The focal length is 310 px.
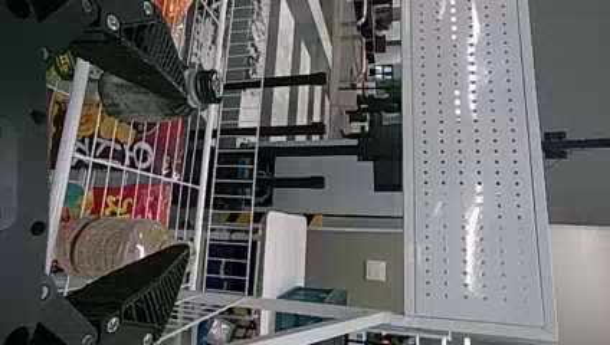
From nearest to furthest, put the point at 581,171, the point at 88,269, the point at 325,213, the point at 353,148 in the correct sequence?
the point at 88,269
the point at 353,148
the point at 325,213
the point at 581,171

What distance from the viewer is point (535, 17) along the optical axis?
3012mm

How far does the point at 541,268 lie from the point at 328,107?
6.58 metres

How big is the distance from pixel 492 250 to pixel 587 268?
6.401ft

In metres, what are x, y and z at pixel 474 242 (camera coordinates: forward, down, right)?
(0.437, 0.100, 0.231)

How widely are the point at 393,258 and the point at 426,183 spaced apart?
5.542 feet

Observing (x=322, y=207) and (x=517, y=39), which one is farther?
(x=322, y=207)

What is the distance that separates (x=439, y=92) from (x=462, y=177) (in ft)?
0.46

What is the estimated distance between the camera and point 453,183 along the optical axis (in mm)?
460

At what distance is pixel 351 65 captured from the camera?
317.87 inches

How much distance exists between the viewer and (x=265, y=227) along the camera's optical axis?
1.20 m

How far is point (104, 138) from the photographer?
0.53m

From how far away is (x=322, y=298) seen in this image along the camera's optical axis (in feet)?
4.42

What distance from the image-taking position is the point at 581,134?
2.63 metres

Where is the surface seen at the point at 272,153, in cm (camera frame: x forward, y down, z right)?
(157.7, -9.1, -18.7)

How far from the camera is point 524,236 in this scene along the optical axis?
425mm

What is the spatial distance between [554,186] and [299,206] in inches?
81.95

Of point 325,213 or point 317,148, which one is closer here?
point 317,148

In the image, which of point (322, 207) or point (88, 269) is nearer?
point (88, 269)

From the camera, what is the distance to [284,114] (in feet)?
12.96

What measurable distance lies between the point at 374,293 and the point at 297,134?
3.720 ft

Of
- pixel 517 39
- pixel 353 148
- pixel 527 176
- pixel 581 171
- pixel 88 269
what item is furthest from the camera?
pixel 581 171

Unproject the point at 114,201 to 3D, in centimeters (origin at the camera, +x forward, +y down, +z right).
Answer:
(53.3, 5.3, -33.6)
